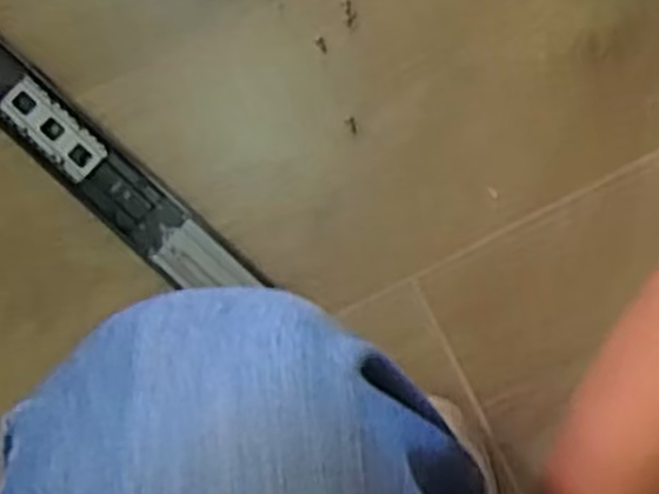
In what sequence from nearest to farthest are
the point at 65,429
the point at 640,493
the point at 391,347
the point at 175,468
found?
the point at 175,468 < the point at 65,429 < the point at 640,493 < the point at 391,347

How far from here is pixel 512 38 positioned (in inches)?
22.96

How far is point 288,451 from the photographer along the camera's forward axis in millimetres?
199

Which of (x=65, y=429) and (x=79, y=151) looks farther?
(x=79, y=151)

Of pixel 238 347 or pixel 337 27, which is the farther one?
pixel 337 27

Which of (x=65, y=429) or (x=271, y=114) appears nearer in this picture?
(x=65, y=429)

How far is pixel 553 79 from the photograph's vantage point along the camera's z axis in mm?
585

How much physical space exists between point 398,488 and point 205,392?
0.05 meters

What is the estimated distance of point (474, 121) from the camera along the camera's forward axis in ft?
1.92

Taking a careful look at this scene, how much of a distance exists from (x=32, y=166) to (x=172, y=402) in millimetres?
421

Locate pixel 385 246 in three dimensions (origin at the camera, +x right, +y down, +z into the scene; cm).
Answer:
(3.7, -0.1, 58.5)

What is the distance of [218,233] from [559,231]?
0.23 m

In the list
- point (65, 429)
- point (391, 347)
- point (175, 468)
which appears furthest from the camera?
point (391, 347)

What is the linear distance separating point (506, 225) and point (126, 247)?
9.79 inches

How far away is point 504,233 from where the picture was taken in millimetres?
590

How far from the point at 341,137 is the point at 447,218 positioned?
0.09 meters

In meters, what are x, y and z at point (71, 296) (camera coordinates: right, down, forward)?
(-0.165, 0.031, 0.597)

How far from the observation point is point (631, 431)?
0.27 m

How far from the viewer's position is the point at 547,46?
22.97 inches

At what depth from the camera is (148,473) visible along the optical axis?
0.661ft

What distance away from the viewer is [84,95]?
0.60 m

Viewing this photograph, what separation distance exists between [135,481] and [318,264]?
0.39 m

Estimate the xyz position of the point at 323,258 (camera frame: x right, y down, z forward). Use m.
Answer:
(-0.004, 0.007, 0.585)
